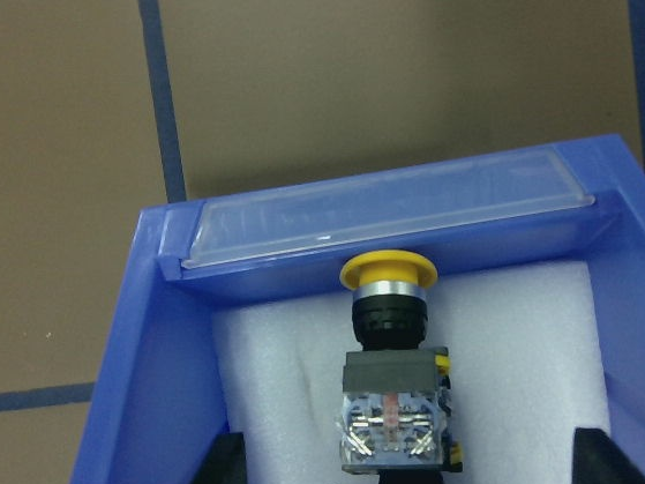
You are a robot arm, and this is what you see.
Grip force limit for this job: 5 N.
Give the two-axis move, ignoring depth, that centers the gripper on the blue bin @ (113,424). Give it in centimetres. Leave out the unit. Use signs: + is right and up.

[-8.9, 0.4]

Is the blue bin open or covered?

The blue bin is open at the top.

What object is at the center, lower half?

It is a push-button switch with a yellow mushroom-shaped top.

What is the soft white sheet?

It looks like a foam pad lining the bottom.

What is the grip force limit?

The grip force limit is 5 N.

